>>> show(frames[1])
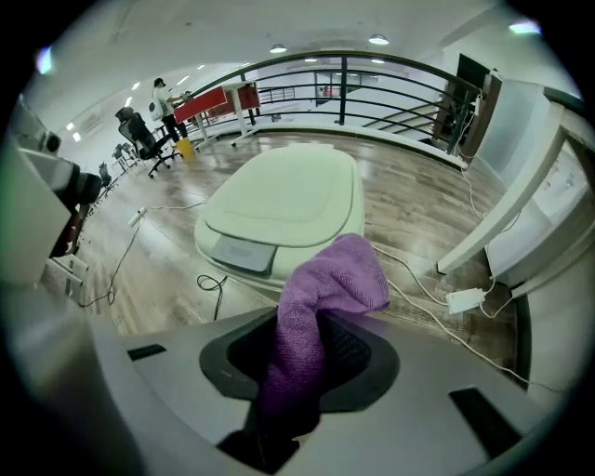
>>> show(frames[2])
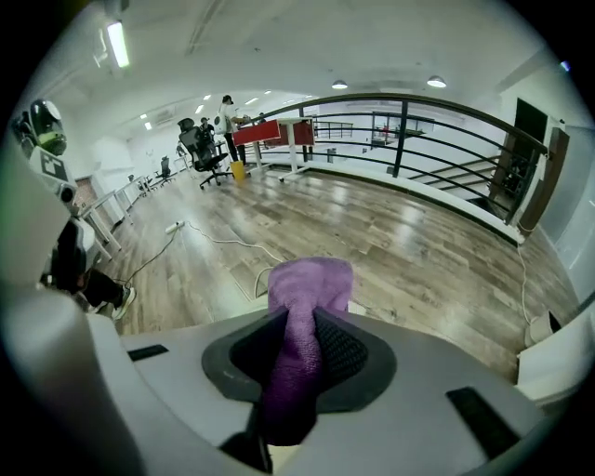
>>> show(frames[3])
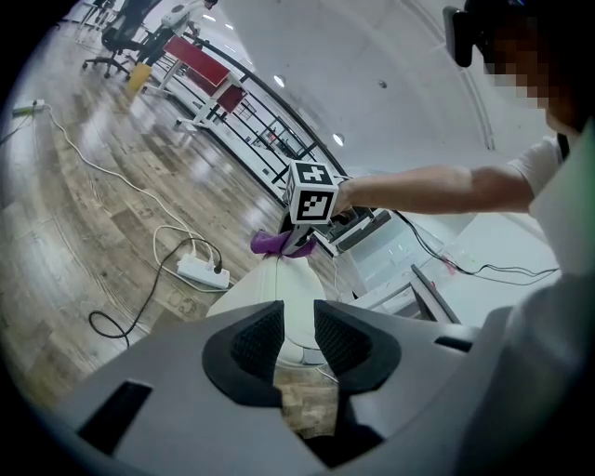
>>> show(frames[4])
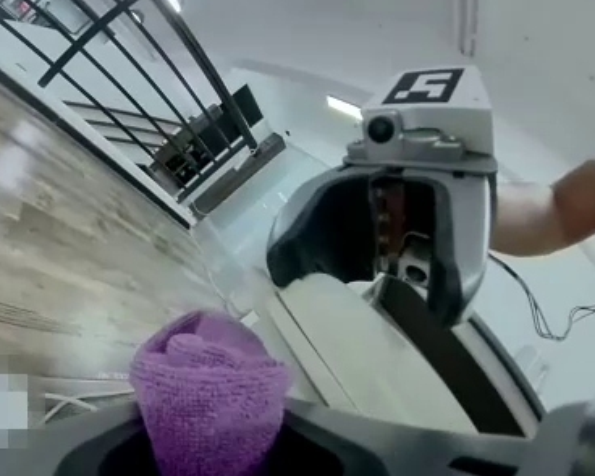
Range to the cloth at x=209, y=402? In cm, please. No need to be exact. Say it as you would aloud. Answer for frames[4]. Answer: Five centimetres.
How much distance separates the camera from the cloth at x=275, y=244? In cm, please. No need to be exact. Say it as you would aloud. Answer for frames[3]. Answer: Thirty-two centimetres.
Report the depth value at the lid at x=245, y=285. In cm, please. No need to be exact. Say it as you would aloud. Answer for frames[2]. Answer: Sixty-eight centimetres.
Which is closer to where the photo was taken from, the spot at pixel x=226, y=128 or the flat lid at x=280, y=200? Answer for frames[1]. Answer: The flat lid at x=280, y=200.
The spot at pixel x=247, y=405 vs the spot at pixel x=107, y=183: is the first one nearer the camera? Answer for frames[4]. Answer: Yes.
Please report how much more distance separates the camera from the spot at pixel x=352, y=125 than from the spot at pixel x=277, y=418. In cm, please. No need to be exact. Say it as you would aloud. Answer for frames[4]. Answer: Four hundred seven centimetres.
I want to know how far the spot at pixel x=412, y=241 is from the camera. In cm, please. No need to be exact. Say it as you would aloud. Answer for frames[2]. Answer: Seventy-eight centimetres.
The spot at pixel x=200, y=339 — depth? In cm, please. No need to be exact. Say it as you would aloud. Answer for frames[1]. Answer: Five centimetres.
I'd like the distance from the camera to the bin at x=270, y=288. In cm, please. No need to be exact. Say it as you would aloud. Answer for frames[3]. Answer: Twenty-five centimetres.
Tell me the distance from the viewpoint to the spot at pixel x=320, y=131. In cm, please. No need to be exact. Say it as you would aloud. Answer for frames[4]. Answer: Four hundred fifty-two centimetres.
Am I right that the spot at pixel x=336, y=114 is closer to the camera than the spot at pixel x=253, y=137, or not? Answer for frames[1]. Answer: Yes.
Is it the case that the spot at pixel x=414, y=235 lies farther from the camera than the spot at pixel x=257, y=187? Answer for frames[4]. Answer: No.
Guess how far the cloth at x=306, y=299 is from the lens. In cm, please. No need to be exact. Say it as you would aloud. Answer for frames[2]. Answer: Eleven centimetres.
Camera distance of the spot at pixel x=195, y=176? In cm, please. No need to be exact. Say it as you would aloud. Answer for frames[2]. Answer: Three hundred twenty-seven centimetres.
